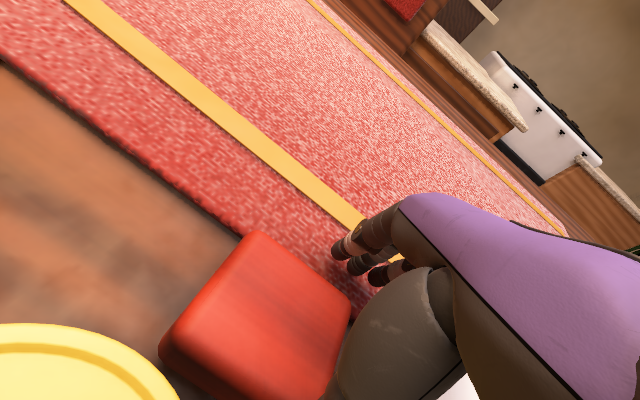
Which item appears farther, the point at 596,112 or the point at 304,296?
the point at 596,112

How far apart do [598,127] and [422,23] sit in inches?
120.71

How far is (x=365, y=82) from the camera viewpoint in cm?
48.2

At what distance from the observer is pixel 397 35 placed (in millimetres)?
1444

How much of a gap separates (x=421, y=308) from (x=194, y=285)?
130 millimetres

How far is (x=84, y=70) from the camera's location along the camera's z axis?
18.8 centimetres

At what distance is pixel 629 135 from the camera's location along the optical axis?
309.1 centimetres

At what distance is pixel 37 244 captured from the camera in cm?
13.2

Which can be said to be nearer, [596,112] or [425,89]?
[425,89]

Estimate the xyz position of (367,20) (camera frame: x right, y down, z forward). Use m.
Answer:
(0.237, -0.894, 1.449)

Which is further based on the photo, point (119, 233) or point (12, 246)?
point (119, 233)

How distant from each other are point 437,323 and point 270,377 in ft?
0.262

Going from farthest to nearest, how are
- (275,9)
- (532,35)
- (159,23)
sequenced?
(532,35) > (275,9) > (159,23)

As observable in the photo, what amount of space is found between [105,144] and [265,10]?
1.108 ft

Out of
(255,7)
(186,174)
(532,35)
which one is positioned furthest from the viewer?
(532,35)

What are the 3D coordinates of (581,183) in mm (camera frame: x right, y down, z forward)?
(1854, -117, 2064)

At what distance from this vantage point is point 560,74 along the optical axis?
2989mm

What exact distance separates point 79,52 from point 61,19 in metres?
0.033

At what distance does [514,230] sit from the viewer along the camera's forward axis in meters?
0.075

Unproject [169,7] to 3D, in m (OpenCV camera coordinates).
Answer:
(-0.146, -0.187, 0.282)

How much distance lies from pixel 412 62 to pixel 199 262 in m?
1.707

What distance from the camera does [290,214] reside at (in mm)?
219

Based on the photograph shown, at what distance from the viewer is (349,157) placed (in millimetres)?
316
